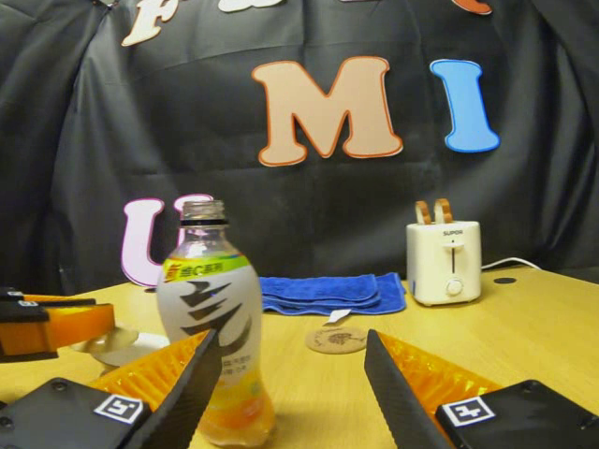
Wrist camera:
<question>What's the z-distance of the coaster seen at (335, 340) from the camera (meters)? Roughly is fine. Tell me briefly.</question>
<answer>The depth of the coaster seen at (335, 340) is 0.39 m.</answer>
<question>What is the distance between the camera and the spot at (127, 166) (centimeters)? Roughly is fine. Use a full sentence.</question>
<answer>Looking through the camera, the spot at (127, 166) is about 75 cm away.</answer>
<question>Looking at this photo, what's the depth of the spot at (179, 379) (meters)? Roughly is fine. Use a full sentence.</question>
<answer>The z-distance from the camera to the spot at (179, 379) is 0.10 m.</answer>
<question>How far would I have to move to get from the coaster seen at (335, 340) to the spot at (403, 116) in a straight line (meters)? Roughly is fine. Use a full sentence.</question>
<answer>The actual distance between the coaster seen at (335, 340) and the spot at (403, 116) is close to 0.63 m.</answer>
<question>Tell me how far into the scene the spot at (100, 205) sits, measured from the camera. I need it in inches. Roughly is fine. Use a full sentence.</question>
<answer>The camera sees the spot at (100, 205) at a depth of 29 in.</answer>
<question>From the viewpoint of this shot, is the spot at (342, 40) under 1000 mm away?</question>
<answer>yes</answer>
